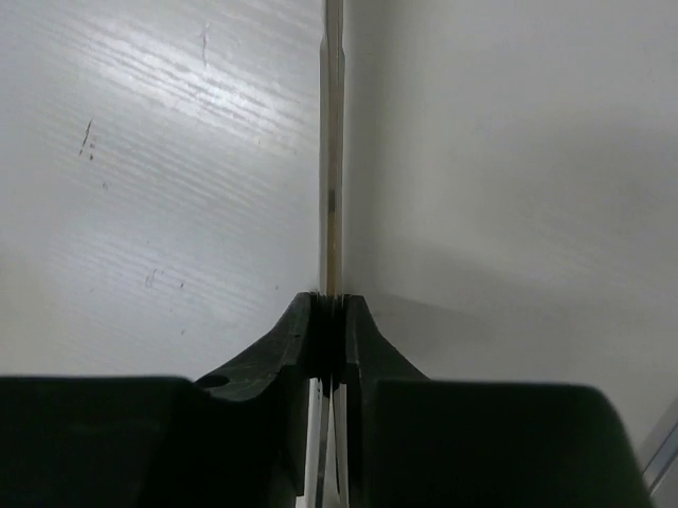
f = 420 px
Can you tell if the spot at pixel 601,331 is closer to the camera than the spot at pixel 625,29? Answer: no
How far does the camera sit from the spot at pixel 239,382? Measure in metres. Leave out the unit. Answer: 0.073
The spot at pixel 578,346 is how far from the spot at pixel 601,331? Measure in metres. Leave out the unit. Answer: 0.009
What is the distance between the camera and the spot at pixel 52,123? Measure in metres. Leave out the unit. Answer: 0.148
